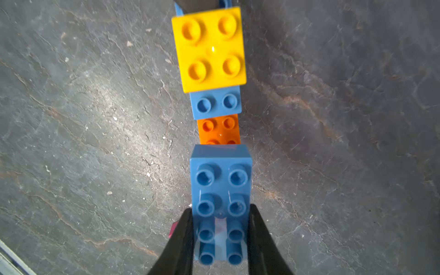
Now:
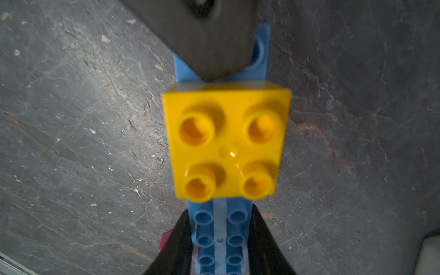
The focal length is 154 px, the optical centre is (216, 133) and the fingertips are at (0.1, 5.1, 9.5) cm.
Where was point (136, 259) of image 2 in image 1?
[146, 259]
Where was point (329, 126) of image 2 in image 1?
[311, 97]
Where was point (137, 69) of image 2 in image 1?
[152, 63]
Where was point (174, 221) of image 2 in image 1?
[183, 208]
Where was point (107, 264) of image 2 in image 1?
[117, 267]
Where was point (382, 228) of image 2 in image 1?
[393, 204]
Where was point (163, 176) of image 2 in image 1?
[172, 157]
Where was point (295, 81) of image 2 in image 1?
[274, 62]
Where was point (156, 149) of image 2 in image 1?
[166, 131]
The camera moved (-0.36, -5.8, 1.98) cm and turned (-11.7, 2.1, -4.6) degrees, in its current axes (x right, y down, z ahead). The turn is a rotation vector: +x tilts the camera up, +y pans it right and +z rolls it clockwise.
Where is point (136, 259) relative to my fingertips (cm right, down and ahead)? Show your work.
Match in image 1: (146, 259)
Lens distortion: small
Corrected for the turn = (146, 259) rotated by (11.7, -2.1, 4.6) degrees = (141, 210)
Parallax in y = 210 - 259 = -49 px
Pixels from centre = 210 - 133 = 77 px
Depth = (focal length · move down - pixels from centre · move ahead) / parallax = (154 · (-5.8) - 77 · 1.98) / (-49) = (-893.2 - 152.46) / (-49) = -1045.66 / (-49) = 21.3 cm
Right of the camera ≈ -11.2 cm
Down from the camera ≈ 16.4 cm
From the fingertips = (right, down, depth) - fingertips = (-11.2, 16.4, 21.3) - (0.1, 5.1, 9.5) = (-11.3, 11.3, 11.8) cm
Between the fingers? no
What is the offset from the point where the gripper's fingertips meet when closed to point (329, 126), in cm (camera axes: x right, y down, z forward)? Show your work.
Match in image 1: (311, 97)
Lens distortion: small
Corrected for the turn = (311, 97) rotated by (11.7, -2.1, 4.6) degrees = (313, 71)
Parallax in y = 71 - 126 = -55 px
Pixels from centre = 71 - 133 = -62 px
Depth = (focal length · move down - pixels from centre · move ahead) / parallax = (154 · (-5.8) - (-62) · 1.98) / (-55) = (-893.2 - (-122.76)) / (-55) = -770.44 / (-55) = 14.0 cm
Right of the camera = (x - centre x) · depth / focal length = (329 - 216) · 14.0 / 154 = 10.3 cm
Down from the camera = (y - centre y) · depth / focal length = (126 - 133) · 14.0 / 154 = -0.6 cm
From the fingertips = (right, down, depth) - fingertips = (10.3, -0.6, 14.0) - (0.1, 5.1, 9.5) = (10.2, -5.7, 4.5) cm
Between the fingers? no
